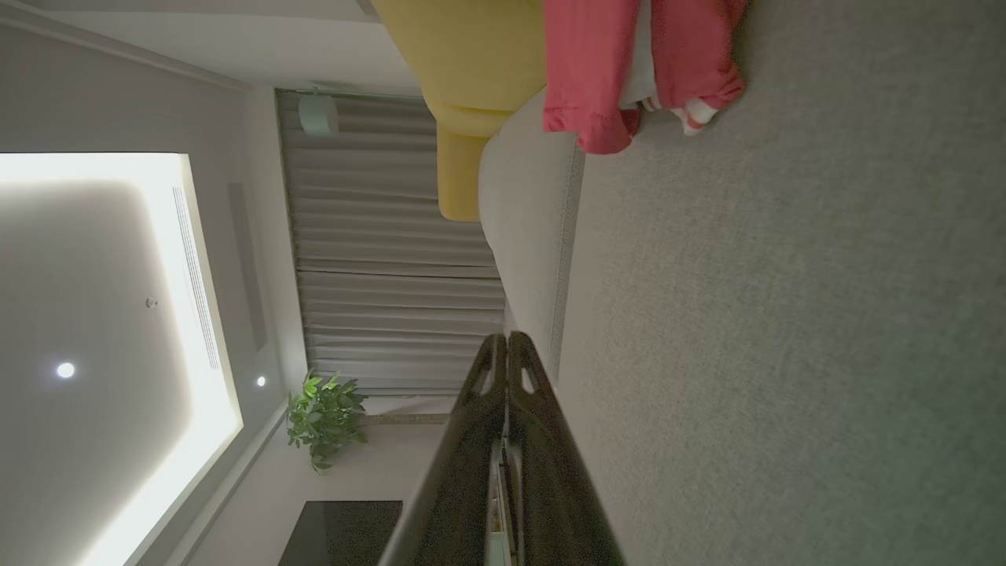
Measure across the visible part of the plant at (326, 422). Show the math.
True span ≈ 72.1 cm
Endpoints: (326, 382), (326, 468)
Span in pixels = 468 − 382 = 86 px
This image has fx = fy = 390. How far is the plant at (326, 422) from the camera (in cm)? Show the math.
Distance from the camera = focal length × true span ÷ span in pixels = 390 × 72.1 ÷ 86 = 327.0 cm
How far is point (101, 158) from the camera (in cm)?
194.9
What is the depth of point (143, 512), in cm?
224.3
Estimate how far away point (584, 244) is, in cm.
35.3
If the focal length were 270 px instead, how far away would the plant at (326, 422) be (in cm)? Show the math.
Distance from the camera = focal length × true span ÷ span in pixels = 270 × 72.1 ÷ 86 = 226.4 cm
